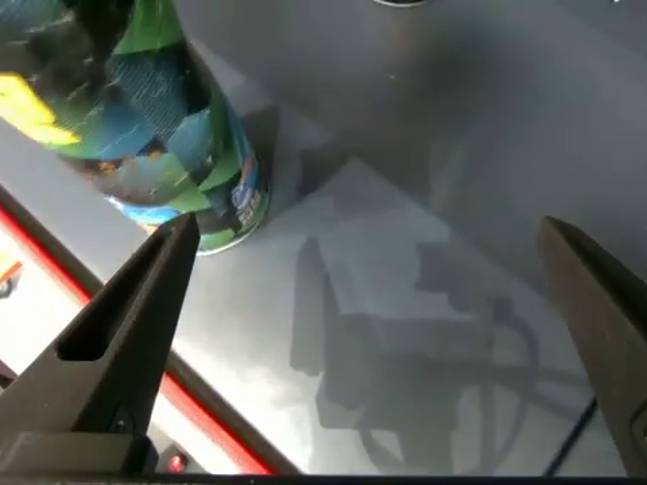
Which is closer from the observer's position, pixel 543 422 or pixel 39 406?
pixel 39 406

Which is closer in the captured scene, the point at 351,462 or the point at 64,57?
the point at 64,57

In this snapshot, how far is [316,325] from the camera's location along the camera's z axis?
22.1 cm

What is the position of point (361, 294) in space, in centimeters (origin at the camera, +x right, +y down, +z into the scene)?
(2.0, 2.7, 22.5)

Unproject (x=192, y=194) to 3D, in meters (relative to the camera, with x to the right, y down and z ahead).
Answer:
(-0.050, -0.018, 0.169)

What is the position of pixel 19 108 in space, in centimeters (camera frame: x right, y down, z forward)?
(-7.1, -3.2, 10.5)

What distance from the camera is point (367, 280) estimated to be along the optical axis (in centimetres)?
22.7

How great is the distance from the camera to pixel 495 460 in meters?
0.203

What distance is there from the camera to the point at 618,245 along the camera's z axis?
232 mm

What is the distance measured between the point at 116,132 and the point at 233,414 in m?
0.144

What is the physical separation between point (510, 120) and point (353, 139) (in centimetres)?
9.3

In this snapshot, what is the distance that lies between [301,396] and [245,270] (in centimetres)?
6.9

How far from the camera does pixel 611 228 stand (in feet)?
0.771

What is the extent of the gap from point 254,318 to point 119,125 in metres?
0.126

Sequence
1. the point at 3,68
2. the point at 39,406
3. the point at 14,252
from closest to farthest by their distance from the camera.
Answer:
the point at 39,406 < the point at 3,68 < the point at 14,252

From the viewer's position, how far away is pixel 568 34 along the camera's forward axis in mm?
271

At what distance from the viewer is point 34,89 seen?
0.100m

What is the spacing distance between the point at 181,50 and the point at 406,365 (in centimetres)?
16.7

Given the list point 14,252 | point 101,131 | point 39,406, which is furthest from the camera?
point 14,252

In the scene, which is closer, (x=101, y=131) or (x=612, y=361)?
(x=612, y=361)

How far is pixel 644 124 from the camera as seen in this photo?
9.98 inches

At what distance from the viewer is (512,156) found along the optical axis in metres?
0.247

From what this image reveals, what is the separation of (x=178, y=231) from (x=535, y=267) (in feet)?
0.622
